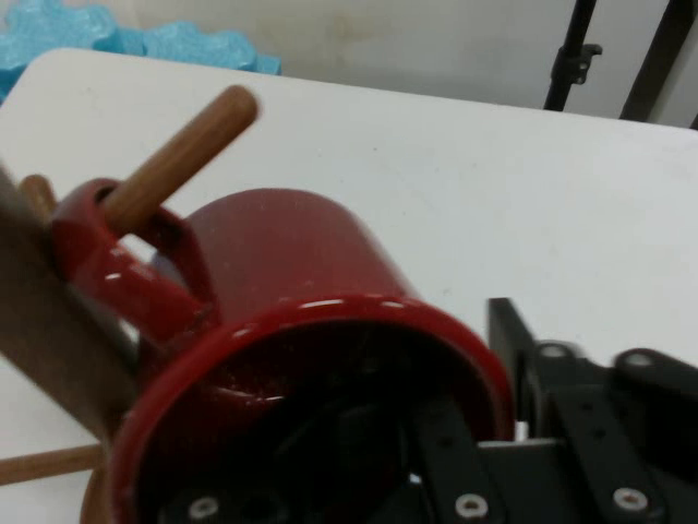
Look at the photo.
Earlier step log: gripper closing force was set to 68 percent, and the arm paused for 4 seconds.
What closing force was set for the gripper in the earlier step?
68 percent
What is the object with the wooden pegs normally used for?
Hanging mugs
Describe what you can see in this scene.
A mug hangs by its handle from a peg on a wooden stand, with black gripper fingers around its rim. The stand is on a white table. Behind the table are a light blue bumpy object and some dark poles against a pale wall.
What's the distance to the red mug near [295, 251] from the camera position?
About 162 millimetres.
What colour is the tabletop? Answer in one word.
White
